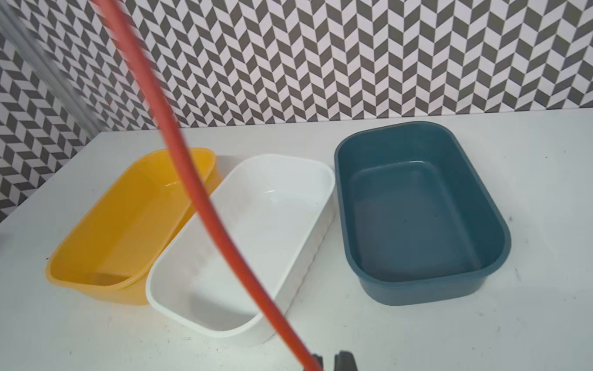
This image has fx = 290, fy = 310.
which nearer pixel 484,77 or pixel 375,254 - pixel 375,254
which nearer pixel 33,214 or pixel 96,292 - pixel 96,292
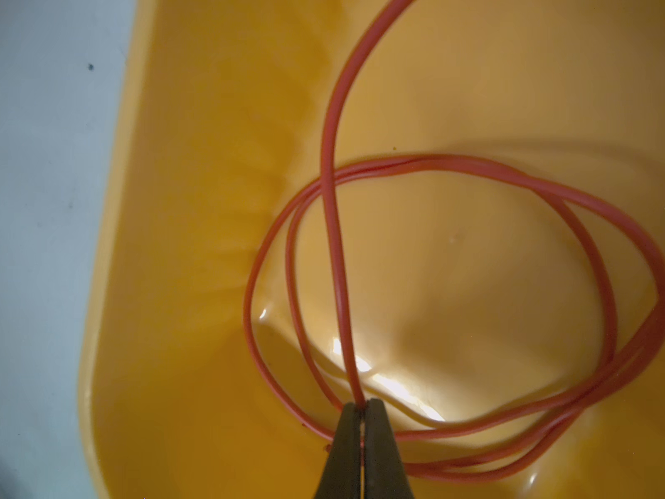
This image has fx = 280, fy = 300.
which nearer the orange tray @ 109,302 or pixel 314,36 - the orange tray @ 109,302
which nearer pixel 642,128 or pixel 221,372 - pixel 642,128
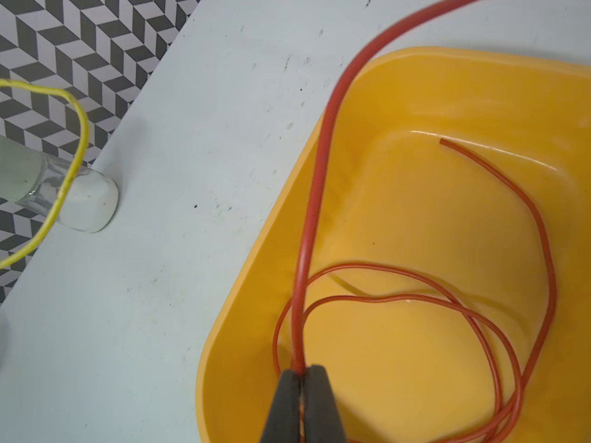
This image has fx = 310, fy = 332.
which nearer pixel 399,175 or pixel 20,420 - pixel 399,175
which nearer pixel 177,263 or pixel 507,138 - pixel 507,138
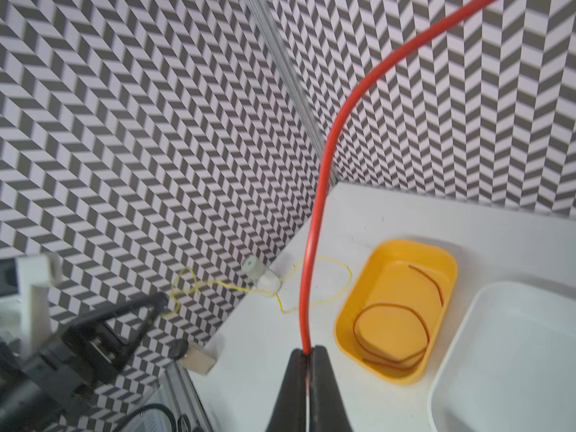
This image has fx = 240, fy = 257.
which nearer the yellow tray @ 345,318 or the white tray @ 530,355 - the white tray
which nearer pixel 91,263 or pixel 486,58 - pixel 486,58
